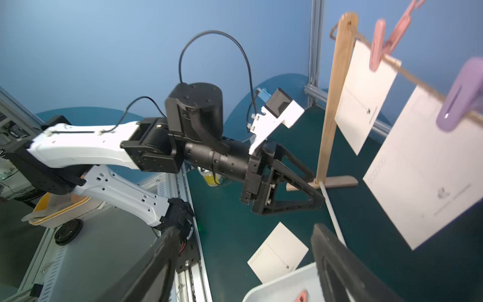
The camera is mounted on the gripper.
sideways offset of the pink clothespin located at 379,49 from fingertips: 0.169 meters to the right
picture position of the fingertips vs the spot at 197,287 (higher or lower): higher
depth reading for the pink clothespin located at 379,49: 0.208 meters
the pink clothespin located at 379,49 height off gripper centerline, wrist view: 0.089 meters up
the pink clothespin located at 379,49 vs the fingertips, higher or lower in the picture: higher
